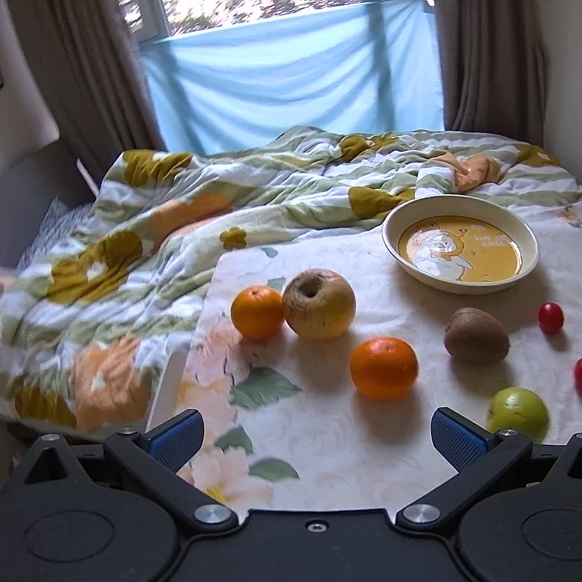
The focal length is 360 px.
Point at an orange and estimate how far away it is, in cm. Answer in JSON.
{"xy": [383, 365], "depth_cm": 27.6}
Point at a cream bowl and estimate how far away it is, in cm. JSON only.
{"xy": [415, 211], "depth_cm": 44.7}
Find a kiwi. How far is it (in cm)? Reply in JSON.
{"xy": [476, 337], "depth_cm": 28.3}
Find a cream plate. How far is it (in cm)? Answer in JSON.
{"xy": [457, 243], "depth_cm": 41.3}
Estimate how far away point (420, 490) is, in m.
0.238
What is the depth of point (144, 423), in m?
0.624
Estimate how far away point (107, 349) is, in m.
0.678
